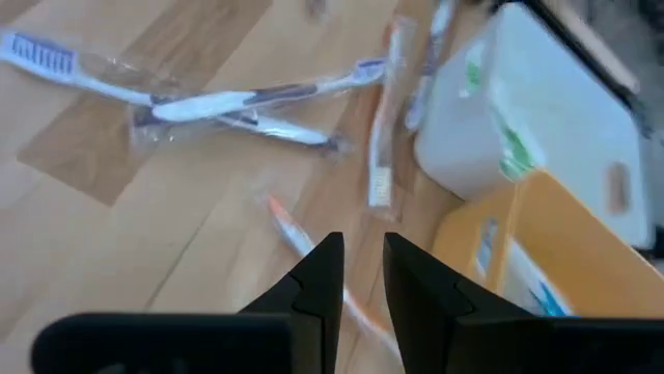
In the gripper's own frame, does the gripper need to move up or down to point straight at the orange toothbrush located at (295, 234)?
Move down.
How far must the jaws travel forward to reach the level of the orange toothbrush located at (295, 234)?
Approximately 0.092 metres.
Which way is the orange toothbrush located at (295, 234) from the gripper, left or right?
Easy: left.
